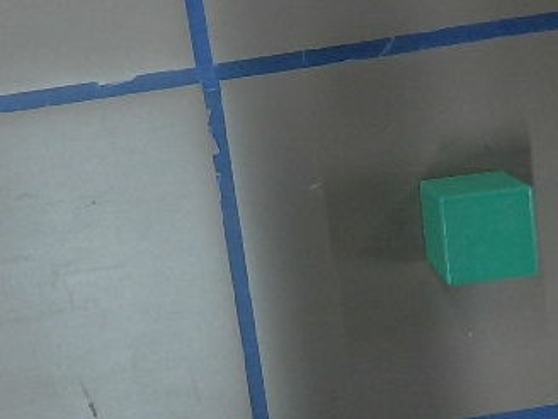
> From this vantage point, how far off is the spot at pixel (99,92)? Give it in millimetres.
448 millimetres.
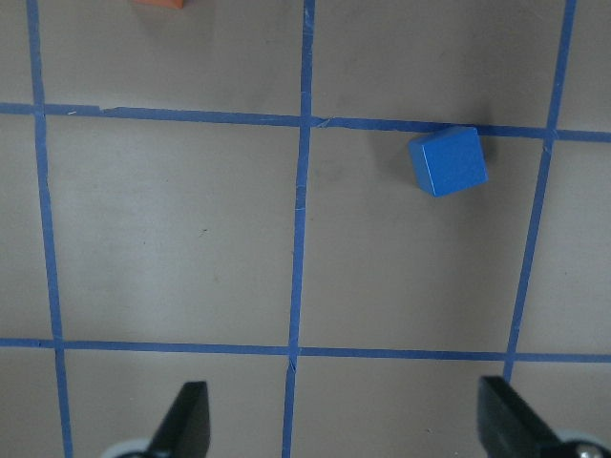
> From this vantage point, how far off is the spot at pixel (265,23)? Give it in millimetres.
398 millimetres.
